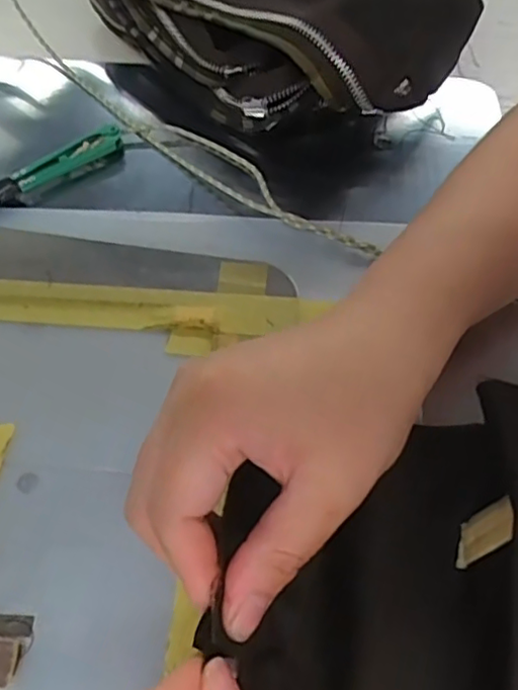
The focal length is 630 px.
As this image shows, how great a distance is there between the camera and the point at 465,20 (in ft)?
1.236

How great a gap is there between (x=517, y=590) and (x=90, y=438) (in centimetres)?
17.8

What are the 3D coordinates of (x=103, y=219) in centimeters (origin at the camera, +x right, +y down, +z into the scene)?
(-8.6, -7.0, 35.0)

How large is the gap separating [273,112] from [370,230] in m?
0.085

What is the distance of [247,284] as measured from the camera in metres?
0.322

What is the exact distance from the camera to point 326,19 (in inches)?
12.73

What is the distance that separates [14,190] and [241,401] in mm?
240

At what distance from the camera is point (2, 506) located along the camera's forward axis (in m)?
0.261

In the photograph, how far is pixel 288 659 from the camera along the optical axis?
0.204 metres

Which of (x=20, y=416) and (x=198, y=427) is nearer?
(x=198, y=427)

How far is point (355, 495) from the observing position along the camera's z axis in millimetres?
195

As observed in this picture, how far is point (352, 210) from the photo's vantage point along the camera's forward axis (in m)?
0.411

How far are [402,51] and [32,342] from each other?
0.258 meters

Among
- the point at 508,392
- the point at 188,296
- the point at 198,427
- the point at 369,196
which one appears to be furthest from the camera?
the point at 369,196

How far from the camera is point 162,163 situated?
1.237 ft

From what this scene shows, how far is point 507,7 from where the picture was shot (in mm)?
520

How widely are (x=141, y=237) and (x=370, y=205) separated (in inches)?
6.01

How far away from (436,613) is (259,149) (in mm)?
281

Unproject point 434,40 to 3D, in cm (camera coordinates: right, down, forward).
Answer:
(10.2, -17.7, 37.1)

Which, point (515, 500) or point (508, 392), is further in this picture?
point (508, 392)

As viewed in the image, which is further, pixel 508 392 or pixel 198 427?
pixel 508 392

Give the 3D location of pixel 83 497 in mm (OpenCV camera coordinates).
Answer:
(-73, 64, 263)

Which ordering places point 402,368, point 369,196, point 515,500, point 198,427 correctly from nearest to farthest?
point 198,427
point 402,368
point 515,500
point 369,196
